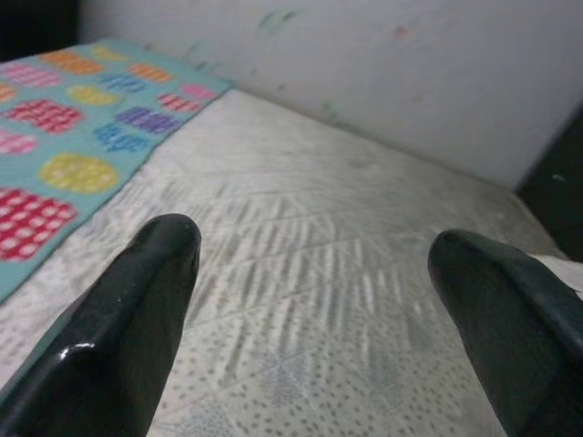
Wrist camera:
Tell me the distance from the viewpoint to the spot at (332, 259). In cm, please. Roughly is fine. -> about 75 centimeters
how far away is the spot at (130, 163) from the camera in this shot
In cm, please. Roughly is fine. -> about 79 centimeters
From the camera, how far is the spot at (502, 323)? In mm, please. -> about 72 millimeters
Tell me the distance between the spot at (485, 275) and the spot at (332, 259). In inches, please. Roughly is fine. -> about 27 inches
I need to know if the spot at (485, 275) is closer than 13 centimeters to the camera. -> yes
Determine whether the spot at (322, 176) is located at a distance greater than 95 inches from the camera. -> no
